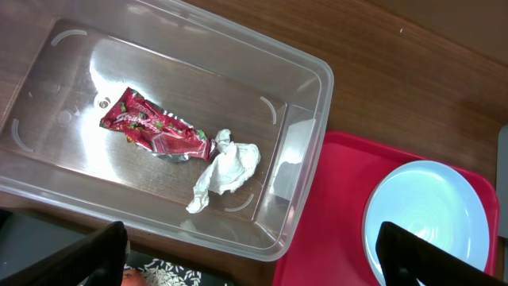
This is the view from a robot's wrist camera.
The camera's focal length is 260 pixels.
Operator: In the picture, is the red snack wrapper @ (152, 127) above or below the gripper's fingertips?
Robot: above
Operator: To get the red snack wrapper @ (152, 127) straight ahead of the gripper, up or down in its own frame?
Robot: down
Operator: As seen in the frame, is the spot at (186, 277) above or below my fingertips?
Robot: below
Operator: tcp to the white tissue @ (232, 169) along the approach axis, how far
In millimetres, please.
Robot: 165 millimetres
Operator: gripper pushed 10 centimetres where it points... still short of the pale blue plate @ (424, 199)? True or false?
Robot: true
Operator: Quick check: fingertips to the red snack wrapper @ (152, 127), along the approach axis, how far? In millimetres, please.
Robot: 187 millimetres
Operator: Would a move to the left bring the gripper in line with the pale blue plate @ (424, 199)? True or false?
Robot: false
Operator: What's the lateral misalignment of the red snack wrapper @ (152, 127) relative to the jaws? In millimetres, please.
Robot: left 110 millimetres
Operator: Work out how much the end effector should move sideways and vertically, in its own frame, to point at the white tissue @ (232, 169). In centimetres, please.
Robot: left 2.3 centimetres; down 7.4 centimetres
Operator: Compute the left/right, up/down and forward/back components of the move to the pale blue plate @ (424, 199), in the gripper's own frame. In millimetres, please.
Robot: right 232 millimetres; down 149 millimetres; forward 210 millimetres
